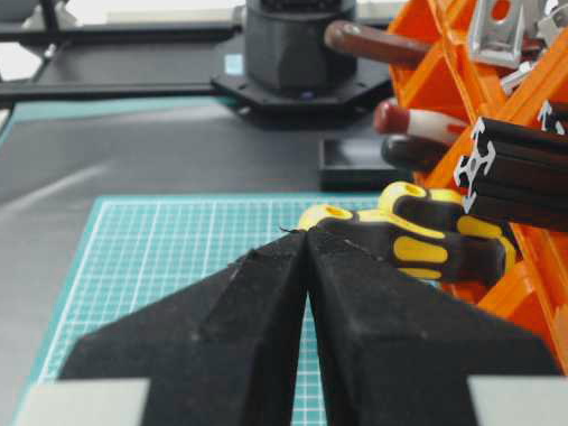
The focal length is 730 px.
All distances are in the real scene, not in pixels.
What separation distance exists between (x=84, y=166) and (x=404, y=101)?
1.111ft

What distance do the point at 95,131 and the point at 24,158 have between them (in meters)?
0.071

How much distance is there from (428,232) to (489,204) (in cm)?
12.2

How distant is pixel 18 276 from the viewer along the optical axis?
550mm

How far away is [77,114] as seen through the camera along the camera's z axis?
0.730 m

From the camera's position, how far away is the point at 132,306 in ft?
1.687

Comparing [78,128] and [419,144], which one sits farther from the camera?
[78,128]

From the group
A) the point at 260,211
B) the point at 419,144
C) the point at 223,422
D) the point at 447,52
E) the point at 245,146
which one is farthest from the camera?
the point at 245,146

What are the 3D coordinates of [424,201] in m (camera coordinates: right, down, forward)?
(0.061, -0.005, 0.317)

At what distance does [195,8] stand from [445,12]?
81.3 cm

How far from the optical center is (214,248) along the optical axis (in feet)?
1.843

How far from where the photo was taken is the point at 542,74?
0.219 meters

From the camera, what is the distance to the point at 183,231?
0.579 meters

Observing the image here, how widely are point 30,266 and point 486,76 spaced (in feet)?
1.335

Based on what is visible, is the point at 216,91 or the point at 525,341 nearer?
the point at 525,341

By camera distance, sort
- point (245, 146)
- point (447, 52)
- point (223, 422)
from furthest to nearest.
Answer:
1. point (245, 146)
2. point (447, 52)
3. point (223, 422)

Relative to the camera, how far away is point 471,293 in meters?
0.307

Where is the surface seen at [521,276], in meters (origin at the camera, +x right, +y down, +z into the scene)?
(0.086, 0.023, 0.262)

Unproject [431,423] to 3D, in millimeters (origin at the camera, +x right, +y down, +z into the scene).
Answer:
(13, 19, 65)

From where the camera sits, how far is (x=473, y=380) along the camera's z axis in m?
0.070

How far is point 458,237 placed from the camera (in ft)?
1.000

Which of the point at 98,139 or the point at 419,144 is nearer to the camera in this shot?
the point at 419,144

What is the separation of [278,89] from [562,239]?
21.95 inches
